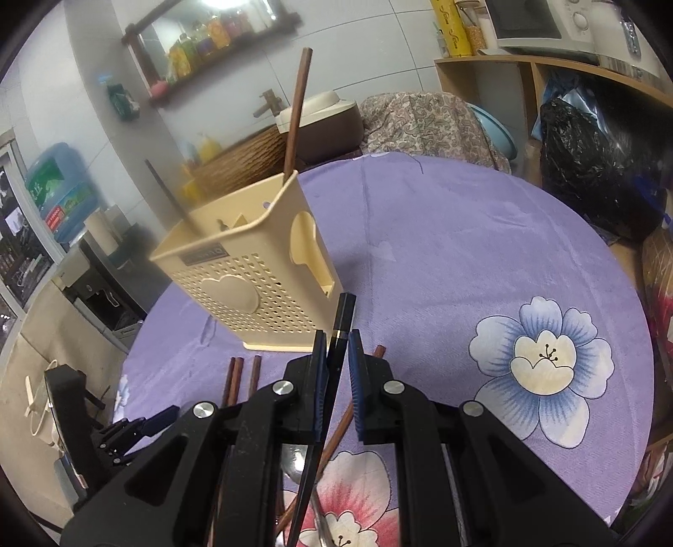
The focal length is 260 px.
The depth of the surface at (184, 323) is 36 cm.
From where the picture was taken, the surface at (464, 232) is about 28 cm away.
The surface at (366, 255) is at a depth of 32 cm.
